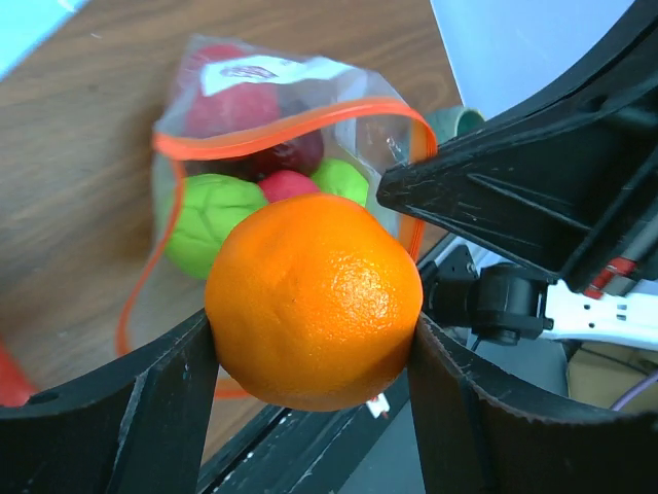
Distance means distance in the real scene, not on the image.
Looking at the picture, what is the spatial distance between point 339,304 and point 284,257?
20 mm

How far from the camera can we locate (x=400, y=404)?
1.601ft

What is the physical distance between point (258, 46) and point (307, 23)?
7.5 cm

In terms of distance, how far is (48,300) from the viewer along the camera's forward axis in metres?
0.271

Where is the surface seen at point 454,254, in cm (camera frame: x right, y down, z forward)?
(17.0, 0.6, 57.2)

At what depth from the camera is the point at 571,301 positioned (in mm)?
408

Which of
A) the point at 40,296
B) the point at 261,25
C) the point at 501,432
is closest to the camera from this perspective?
the point at 501,432

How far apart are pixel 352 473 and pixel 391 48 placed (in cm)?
51.2

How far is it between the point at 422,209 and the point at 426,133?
31 millimetres

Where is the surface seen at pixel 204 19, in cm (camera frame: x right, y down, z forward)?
(-11.6, -20.4, 35.0)

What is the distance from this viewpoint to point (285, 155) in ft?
1.062

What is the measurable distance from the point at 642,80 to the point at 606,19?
518 millimetres

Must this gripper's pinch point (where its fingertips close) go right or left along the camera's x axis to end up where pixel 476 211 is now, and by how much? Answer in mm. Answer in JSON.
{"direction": "right", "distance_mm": 66}

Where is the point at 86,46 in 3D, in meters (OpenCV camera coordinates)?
(-0.183, -0.149, 0.291)

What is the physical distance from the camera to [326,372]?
108 mm

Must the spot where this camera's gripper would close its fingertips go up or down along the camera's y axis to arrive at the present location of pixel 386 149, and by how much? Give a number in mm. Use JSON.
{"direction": "up", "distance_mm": 65}

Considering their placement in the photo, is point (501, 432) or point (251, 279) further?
point (251, 279)

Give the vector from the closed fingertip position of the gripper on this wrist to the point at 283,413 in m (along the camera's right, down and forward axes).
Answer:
(-0.043, 0.133, 0.239)

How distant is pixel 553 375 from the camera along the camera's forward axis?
75.1 centimetres

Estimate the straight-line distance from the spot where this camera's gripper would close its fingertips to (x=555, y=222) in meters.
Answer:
0.103

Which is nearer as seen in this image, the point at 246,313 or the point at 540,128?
the point at 246,313

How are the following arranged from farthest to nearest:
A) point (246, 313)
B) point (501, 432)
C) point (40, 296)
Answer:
point (40, 296), point (246, 313), point (501, 432)

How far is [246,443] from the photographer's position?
14.21 inches

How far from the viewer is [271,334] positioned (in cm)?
10.8

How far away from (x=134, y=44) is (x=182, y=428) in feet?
1.044

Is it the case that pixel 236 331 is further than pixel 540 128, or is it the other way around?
pixel 540 128

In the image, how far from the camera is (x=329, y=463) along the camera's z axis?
41.7 centimetres
